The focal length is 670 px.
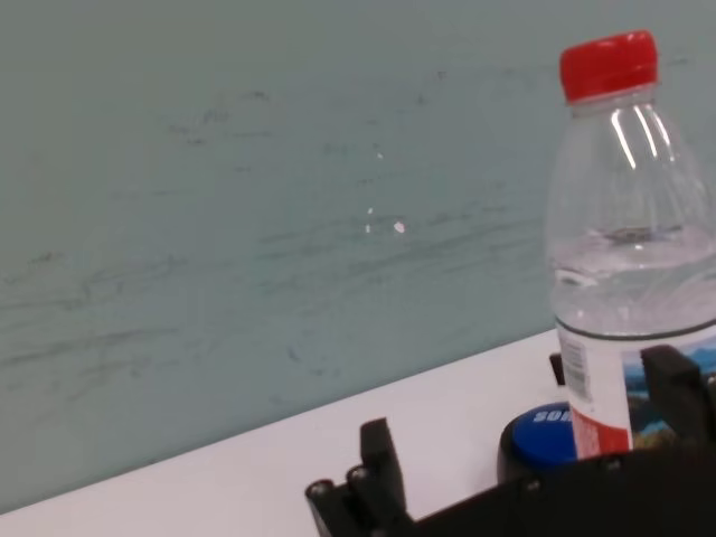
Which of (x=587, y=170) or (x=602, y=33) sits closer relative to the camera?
(x=587, y=170)

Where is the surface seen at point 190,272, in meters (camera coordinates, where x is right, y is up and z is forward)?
(-0.125, 0.006, 0.480)

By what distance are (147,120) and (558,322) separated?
317 mm

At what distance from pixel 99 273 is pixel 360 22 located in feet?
0.840

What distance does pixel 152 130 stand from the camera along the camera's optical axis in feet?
1.489

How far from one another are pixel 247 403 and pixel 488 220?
24.4cm

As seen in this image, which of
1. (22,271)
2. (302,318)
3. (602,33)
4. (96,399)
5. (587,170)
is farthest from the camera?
(602,33)

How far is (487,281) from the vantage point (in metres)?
0.570

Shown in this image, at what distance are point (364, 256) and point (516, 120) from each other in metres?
0.170

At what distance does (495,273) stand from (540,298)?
0.054m

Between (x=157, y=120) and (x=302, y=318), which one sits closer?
(x=157, y=120)

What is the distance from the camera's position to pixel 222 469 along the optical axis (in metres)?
0.464

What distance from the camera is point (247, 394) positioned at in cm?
51.2

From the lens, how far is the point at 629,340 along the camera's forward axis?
0.237 m

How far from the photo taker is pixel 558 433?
353mm

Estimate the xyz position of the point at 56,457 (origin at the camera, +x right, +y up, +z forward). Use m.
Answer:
(-0.215, -0.122, 0.470)

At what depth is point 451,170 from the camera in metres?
0.539

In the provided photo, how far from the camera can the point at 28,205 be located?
17.15 inches

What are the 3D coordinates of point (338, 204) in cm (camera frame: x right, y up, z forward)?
(-2.1, 5.8, 51.0)

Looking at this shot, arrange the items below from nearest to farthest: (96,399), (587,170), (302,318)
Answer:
(587,170) → (96,399) → (302,318)

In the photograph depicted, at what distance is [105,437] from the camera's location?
480mm

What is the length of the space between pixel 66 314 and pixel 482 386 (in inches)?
11.90
